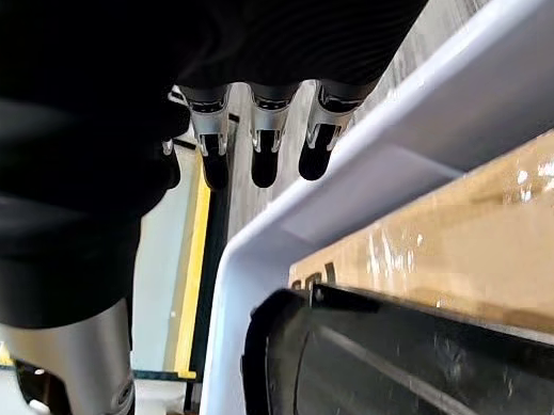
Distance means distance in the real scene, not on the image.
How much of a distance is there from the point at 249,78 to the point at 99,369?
0.07m

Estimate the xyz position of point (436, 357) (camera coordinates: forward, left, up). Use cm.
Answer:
(14.4, -6.7, -6.4)

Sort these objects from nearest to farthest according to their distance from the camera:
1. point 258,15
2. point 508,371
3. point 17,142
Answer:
point 17,142
point 258,15
point 508,371

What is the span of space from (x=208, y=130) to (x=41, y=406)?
0.12 metres

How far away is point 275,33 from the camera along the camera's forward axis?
0.225 ft

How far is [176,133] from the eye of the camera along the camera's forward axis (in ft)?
0.21

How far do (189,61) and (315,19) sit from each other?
0.03 meters

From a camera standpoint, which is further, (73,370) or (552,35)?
(552,35)

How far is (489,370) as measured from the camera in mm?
131

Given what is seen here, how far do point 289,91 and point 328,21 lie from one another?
0.114 ft

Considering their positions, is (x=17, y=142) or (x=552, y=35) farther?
(x=552, y=35)

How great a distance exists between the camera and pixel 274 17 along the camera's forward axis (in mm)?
65

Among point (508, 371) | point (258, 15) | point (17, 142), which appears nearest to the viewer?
point (17, 142)

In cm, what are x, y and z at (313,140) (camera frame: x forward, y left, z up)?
(14.9, -1.5, 2.8)

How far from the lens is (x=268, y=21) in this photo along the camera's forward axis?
6.5 cm

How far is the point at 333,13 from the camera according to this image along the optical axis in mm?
67

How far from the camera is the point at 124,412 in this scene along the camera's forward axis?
0.247ft

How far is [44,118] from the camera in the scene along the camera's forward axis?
0.138ft

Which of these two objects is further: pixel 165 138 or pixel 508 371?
pixel 508 371

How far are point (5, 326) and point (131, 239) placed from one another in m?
0.03

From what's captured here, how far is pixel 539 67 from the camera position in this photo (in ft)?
0.50

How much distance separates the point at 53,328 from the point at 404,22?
0.300 feet

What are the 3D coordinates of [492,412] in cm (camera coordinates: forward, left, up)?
(12.7, -8.0, -7.7)
